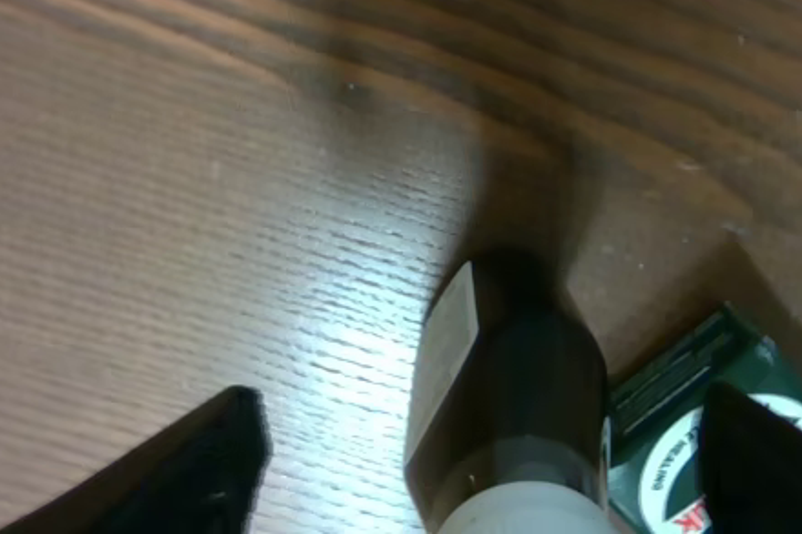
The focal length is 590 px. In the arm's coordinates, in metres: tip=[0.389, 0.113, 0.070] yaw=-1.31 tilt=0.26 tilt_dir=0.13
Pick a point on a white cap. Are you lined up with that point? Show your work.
White cap: at (516, 507)
Going straight down, the gripper lands at: (459, 400)
Error right in the image ≈ 0.007 m
Error up in the image ≈ -0.002 m
Image right, in the arm's axes = (cos(yaw), sin(yaw)) = (cos(-1.31), sin(-1.31)) = (0.258, -0.966)
Image up, in the arm's axes = (-sin(yaw), cos(yaw)) = (0.966, 0.258)
Move = error right × image right + error up × image up = 0.007 × (0.258, -0.966) + (-0.002) × (0.966, 0.258) = (0.000, -0.007) m
Goal = tip + move = (0.389, 0.113) + (0.000, -0.007) = (0.389, 0.106) m
Distance to move = √(0.000² + (-0.007)²) = 0.007 m
Lined up (within 0.02 m)? 0.007 < 0.02, so yes
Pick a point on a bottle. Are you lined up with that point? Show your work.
Bottle: at (507, 441)
Going straight down, the gripper lands at: (459, 400)
Error right in the image ≈ 0.008 m
Error up in the image ≈ -0.001 m
Image right, in the arm's axes = (cos(yaw), sin(yaw)) = (cos(-1.31), sin(-1.31)) = (0.258, -0.966)
Image up, in the arm's axes = (-sin(yaw), cos(yaw)) = (0.966, 0.258)
Move = error right × image right + error up × image up = 0.008 × (0.258, -0.966) + (-0.001) × (0.966, 0.258) = (0.001, -0.008) m
Goal = tip + move = (0.389, 0.113) + (0.001, -0.008) = (0.390, 0.105) m
Distance to move = √(0.001² + (-0.008)²) = 0.008 m
Lined up (within 0.02 m)? 0.008 < 0.02, so yes
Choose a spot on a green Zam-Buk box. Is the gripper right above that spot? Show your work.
Green Zam-Buk box: at (722, 352)
Going straight down, the gripper lands at: (459, 400)
Error right in the image ≈ 0.074 m
Error up in the image ≈ -0.018 m (measured parallel to the ground, though from here the point appears above the landing spot)
Image right, in the arm's axes = (cos(yaw), sin(yaw)) = (cos(-1.31), sin(-1.31)) = (0.258, -0.966)
Image up, in the arm's axes = (-sin(yaw), cos(yaw)) = (0.966, 0.258)
Move = error right × image right + error up × image up = 0.074 × (0.258, -0.966) + (-0.018) × (0.966, 0.258) = (0.002, -0.076) m
Goal = tip + move = (0.389, 0.113) + (0.002, -0.076) = (0.391, 0.037) m
Distance to move = √(0.002² + (-0.076)²) = 0.076 m
Lined up (within 0.02 m)? 0.076 ≥ 0.02, so no
